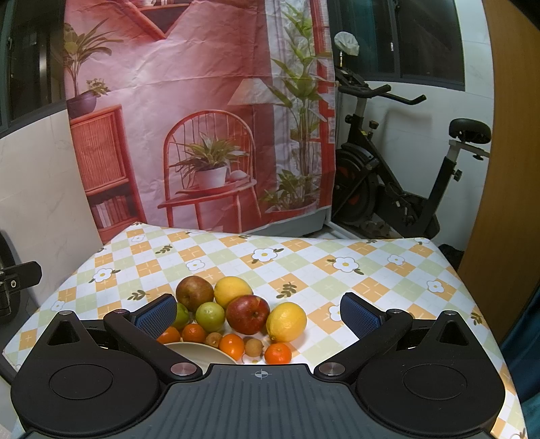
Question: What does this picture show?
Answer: A black two-jawed gripper reaches over a table with a checked, flowered cloth and a group of round fruits, in front of a pink printed backdrop and an exercise bike.

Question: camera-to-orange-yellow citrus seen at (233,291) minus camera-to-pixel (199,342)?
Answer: 58 millimetres more distance.

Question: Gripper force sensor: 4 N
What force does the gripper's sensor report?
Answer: 4 N

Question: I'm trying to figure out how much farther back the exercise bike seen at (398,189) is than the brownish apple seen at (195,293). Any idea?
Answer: It's 656 millimetres farther away.

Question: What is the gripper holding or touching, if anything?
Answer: Nothing that can be seen

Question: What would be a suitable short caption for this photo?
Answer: Colourful fruit on a checked tablecloth, seen from above a black gripper.

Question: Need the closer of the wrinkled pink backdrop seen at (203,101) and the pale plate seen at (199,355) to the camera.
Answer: The pale plate, it seems.

